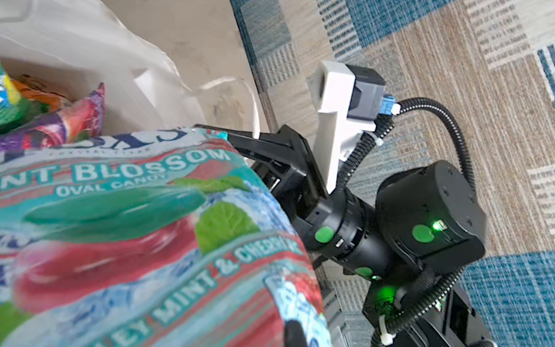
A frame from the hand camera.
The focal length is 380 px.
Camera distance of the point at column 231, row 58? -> The depth is 80.3 centimeters.
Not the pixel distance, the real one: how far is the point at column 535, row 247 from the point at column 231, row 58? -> Around 64.0 centimeters.
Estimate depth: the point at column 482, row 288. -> That's 69.5 centimeters.
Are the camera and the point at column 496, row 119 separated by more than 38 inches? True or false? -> false
